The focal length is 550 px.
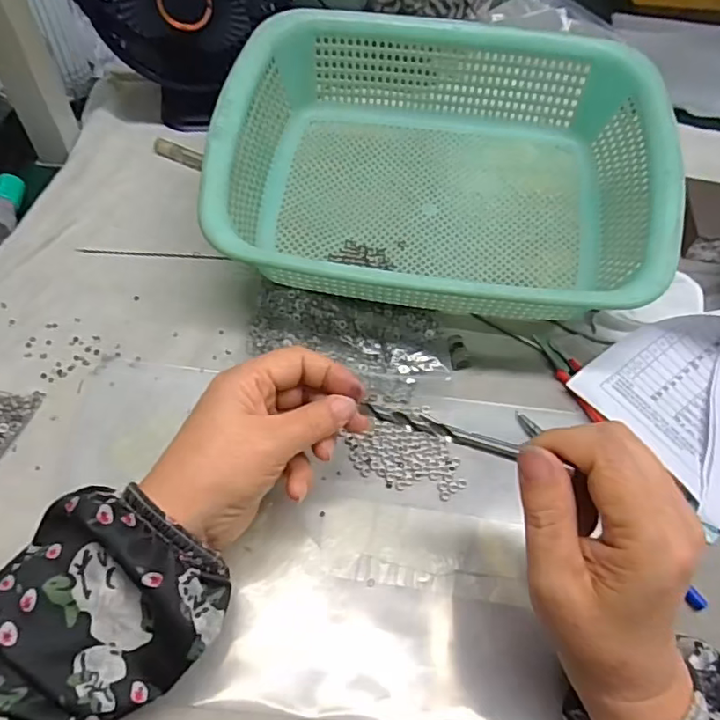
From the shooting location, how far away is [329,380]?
290 mm

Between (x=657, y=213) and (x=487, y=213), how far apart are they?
12.5 centimetres

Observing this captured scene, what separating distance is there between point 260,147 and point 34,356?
0.215 meters

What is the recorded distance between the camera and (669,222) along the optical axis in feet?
1.104

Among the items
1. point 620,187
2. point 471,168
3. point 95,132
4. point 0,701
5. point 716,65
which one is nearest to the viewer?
point 0,701

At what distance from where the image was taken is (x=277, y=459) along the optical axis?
0.258 m

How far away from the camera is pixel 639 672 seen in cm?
20.9

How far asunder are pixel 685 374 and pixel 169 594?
0.350m

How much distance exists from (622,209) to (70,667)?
1.358 feet

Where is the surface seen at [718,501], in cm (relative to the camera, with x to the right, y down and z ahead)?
(21.5, 8.5, 33.2)

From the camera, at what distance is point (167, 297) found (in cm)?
40.7

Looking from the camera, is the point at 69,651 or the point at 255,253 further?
the point at 255,253

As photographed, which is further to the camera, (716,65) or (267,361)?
(716,65)

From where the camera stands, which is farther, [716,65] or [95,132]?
[716,65]

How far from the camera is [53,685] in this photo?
8.51 inches

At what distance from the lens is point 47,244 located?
425 mm

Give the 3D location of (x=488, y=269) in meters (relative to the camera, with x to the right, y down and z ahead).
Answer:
(0.096, -0.068, 0.415)

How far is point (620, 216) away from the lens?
0.392 m

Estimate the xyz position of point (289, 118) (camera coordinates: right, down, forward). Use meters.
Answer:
(-0.058, -0.198, 0.452)

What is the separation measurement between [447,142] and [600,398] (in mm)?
240

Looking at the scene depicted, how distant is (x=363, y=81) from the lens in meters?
0.449

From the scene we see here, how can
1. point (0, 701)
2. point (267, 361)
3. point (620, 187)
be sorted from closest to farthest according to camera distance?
point (0, 701) → point (267, 361) → point (620, 187)

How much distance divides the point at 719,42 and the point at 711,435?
55.3cm
